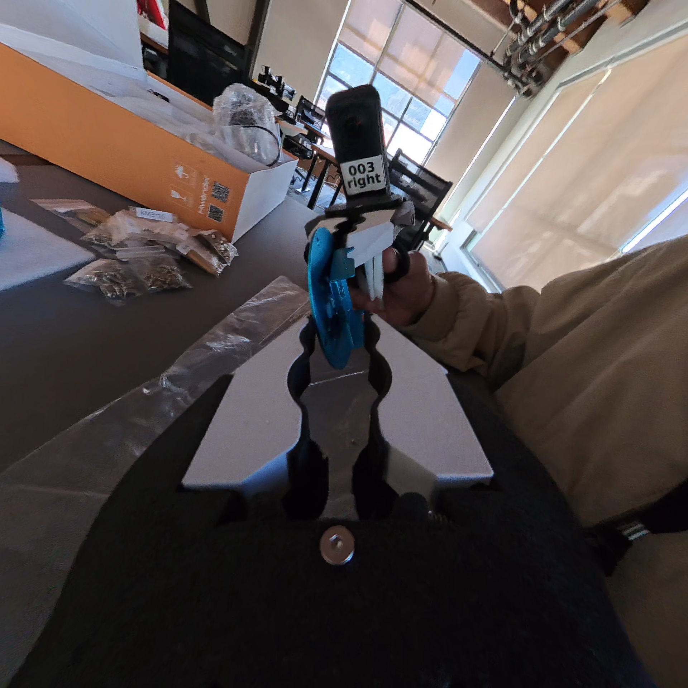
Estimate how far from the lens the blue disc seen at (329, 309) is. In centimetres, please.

About 14.2 centimetres

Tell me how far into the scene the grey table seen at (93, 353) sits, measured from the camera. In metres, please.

About 0.177 metres

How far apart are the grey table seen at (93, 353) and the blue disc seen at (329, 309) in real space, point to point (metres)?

About 0.152 metres

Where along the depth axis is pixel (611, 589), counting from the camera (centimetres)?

About 21.3 centimetres

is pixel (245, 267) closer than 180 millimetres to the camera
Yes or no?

No

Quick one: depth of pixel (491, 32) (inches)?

About 175.0 inches

